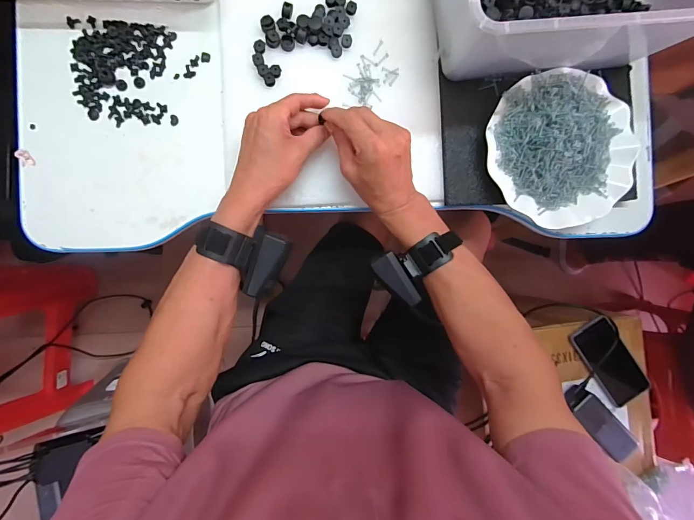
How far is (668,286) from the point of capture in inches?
45.42

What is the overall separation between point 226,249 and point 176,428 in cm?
17.3

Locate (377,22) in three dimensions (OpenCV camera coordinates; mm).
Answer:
(38, -293, 450)

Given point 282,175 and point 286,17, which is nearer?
point 282,175

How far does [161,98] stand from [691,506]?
102.3 cm

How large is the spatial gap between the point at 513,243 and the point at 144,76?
100.2cm

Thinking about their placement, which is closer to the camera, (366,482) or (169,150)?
(366,482)

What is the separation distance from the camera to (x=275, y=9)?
0.435 metres

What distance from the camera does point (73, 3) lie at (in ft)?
1.406

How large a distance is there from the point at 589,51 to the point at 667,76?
3.825ft

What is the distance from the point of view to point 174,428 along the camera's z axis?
334 millimetres

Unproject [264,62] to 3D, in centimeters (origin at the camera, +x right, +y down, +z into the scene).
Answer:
(-9.8, -23.5, 43.5)

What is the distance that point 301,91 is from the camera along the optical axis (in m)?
0.444

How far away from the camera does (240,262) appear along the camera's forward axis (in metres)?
0.386

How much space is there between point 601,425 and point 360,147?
2.114 feet

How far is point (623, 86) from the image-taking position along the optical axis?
476 millimetres

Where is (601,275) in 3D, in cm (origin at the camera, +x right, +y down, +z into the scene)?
(80.5, 4.9, 115.5)

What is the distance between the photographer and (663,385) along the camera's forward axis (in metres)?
0.781

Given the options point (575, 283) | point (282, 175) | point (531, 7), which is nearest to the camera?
point (282, 175)

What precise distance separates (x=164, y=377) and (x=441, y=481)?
0.849ft

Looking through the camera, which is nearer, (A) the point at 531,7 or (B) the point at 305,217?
(A) the point at 531,7

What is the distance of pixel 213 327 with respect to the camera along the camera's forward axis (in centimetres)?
37.8

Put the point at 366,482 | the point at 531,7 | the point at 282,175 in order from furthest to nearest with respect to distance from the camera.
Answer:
1. the point at 531,7
2. the point at 282,175
3. the point at 366,482
